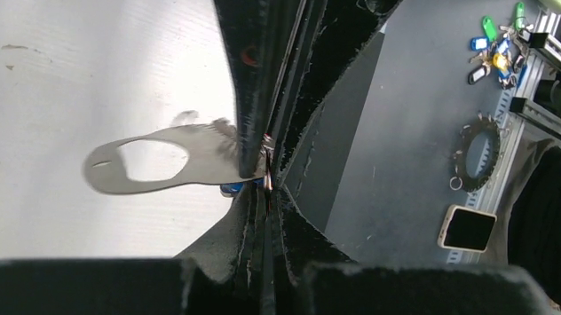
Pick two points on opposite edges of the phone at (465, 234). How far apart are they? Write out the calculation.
Physical size ≈ 7.9 cm
Endpoints: (461, 250), (472, 210)
Apparent size = √((472 − 461)² + (250 − 210)²) = 41 px
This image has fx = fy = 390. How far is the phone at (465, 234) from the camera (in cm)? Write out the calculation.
Depth = focal length × physical size ÷ apparent size = 390 × 7.9 ÷ 41 = 75.1 cm
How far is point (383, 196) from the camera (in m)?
0.58
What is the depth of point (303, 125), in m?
0.12
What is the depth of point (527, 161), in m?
0.97
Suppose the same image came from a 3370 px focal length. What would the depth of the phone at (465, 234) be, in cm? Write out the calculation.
Depth = focal length × physical size ÷ apparent size = 3370 × 7.9 ÷ 41 = 649.3 cm
